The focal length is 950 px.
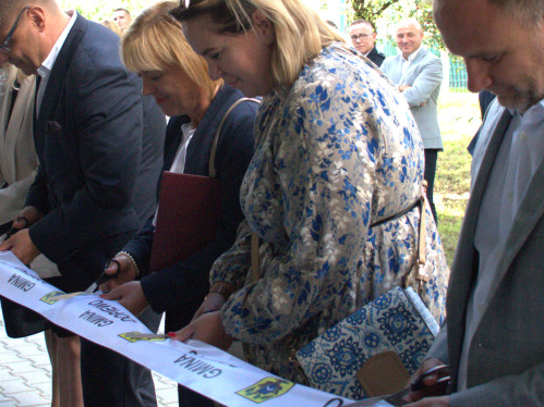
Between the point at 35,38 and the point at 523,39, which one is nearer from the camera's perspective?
the point at 523,39

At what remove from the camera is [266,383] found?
8.21 ft

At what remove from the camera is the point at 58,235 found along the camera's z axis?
3.74 m

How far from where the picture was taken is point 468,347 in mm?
2059

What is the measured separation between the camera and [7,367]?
663 centimetres

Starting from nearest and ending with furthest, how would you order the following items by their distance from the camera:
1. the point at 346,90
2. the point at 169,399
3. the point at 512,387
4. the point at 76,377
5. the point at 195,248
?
the point at 512,387 → the point at 346,90 → the point at 195,248 → the point at 76,377 → the point at 169,399

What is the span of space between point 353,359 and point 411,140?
60 centimetres

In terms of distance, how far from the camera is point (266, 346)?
2703mm

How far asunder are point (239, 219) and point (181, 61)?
59 cm

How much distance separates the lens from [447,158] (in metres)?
16.6

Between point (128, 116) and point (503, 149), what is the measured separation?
1.90 m

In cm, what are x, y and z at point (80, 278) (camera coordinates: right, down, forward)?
(-80, 31, 393)

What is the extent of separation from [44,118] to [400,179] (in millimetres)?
1852

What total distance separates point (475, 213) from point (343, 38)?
0.80 m

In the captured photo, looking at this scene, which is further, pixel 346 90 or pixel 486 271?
pixel 346 90

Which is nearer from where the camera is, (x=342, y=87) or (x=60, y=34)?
(x=342, y=87)

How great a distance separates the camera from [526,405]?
1854 mm

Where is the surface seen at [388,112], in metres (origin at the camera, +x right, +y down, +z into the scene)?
(0.30, -0.24, 2.50)

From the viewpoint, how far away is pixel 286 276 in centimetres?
245

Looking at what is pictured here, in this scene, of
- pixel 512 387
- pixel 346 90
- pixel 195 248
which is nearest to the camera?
pixel 512 387

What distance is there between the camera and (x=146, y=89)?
332 centimetres

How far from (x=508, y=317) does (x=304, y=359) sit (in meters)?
0.70

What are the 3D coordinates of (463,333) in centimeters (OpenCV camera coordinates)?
(43, 29, 217)
